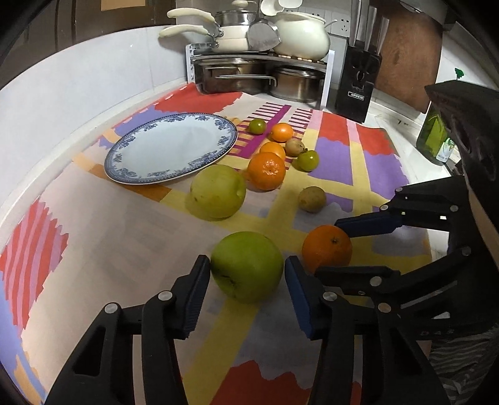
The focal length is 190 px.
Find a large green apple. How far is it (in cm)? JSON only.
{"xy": [246, 260], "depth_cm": 10.7}
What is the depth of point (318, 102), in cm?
46.9
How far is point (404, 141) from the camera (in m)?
0.37
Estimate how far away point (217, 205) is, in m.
0.16
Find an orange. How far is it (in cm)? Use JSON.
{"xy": [326, 246], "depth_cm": 12.8}
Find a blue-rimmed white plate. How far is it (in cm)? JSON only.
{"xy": [172, 146], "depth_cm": 27.1}
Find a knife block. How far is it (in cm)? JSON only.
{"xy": [361, 68], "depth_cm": 28.8}
